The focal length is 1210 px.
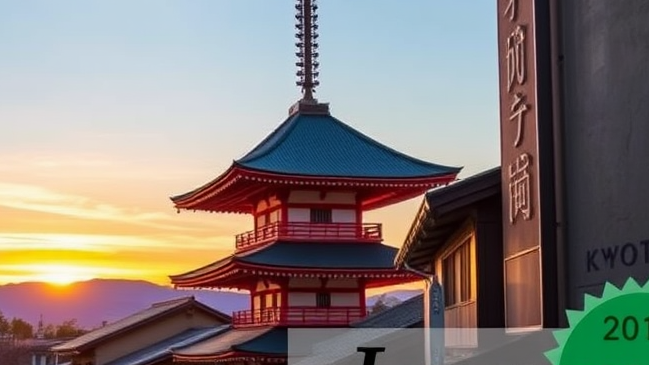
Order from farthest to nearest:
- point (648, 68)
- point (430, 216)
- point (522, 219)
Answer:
point (430, 216) → point (522, 219) → point (648, 68)

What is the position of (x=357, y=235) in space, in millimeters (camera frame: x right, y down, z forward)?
(1004, 1619, 37030)

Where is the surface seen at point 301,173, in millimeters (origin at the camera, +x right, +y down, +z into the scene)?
(-676, -263, 35476)

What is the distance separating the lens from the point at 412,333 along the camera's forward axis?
2130 centimetres

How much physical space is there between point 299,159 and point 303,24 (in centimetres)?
579

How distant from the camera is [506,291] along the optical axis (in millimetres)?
14308

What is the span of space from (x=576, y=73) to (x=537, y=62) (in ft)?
1.96

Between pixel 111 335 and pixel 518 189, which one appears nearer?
pixel 518 189

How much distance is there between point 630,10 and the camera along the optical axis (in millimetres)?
10426

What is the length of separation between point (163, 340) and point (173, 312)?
1.30 meters

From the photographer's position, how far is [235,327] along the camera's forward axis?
4029cm

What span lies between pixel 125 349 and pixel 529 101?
41358 millimetres

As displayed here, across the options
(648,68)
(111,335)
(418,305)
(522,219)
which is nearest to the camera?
(648,68)

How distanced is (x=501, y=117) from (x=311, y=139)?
24116mm

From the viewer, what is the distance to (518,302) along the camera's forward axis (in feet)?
44.8

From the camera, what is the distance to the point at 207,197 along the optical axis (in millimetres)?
39314

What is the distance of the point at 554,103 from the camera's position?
1217 centimetres

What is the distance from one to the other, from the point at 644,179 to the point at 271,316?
27238 mm

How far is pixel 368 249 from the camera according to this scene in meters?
36.7

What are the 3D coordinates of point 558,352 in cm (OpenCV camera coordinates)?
(219, 159, 1145)

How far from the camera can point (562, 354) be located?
1135cm

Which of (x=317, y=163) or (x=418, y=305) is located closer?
(x=418, y=305)

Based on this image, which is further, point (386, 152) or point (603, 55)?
point (386, 152)
